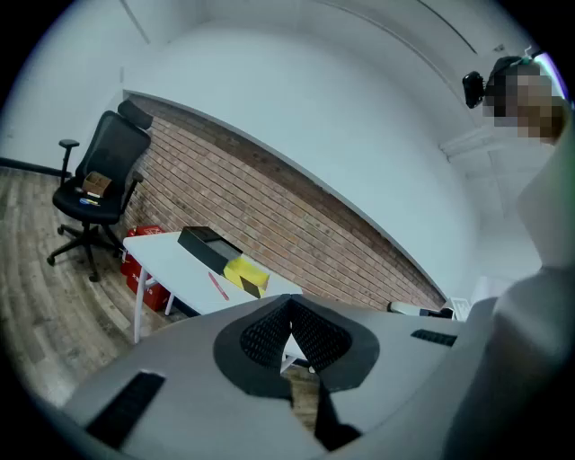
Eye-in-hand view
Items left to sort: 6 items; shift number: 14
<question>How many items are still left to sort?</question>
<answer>There are 6 items left to sort.</answer>
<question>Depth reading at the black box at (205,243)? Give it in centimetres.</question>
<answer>50.1</answer>
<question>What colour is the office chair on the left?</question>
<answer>The office chair is black.</answer>
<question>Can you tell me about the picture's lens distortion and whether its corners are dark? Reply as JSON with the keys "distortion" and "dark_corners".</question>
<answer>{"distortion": "strong fisheye", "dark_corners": true}</answer>
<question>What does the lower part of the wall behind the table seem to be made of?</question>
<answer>Brick</answer>
